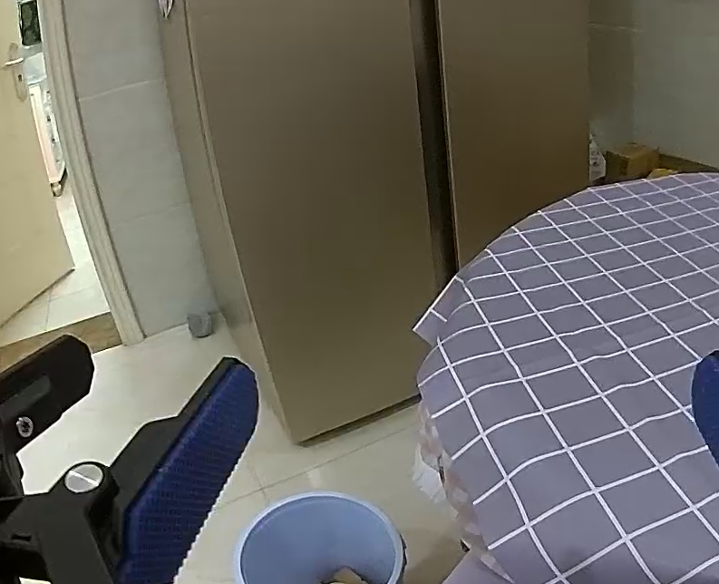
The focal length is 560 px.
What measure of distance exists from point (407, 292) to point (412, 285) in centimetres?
1.9

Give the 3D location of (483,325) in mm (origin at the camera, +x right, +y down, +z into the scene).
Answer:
(89, 25, 398)

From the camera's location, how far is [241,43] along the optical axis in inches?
33.77

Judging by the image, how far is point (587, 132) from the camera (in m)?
1.27

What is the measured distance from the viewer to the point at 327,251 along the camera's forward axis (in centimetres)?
109.3

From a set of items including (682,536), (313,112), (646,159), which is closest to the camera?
(682,536)

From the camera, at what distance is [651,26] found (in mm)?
1343

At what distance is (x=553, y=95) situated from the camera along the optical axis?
3.830 ft

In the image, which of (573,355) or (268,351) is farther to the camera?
(268,351)

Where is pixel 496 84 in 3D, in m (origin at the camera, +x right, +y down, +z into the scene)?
(0.280, -0.433, 1.088)

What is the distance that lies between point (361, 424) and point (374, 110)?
0.73m

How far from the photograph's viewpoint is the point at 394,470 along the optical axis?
46.82 inches

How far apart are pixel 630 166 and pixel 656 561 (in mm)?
1415

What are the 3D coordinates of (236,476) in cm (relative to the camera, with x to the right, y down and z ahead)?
(-29.7, 42.8, 123.1)

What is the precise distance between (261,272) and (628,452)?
2.812 feet

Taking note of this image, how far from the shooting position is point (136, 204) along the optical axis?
63.90 inches

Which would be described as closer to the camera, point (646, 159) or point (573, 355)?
point (573, 355)

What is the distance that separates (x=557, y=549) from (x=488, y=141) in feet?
3.34

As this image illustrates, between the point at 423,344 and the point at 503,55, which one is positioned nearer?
the point at 503,55

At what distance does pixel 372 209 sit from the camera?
1092mm

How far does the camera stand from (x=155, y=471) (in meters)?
0.08

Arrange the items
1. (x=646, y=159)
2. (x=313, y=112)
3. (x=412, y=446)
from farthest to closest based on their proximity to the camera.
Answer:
(x=646, y=159) > (x=412, y=446) > (x=313, y=112)

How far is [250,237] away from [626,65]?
127.0 centimetres
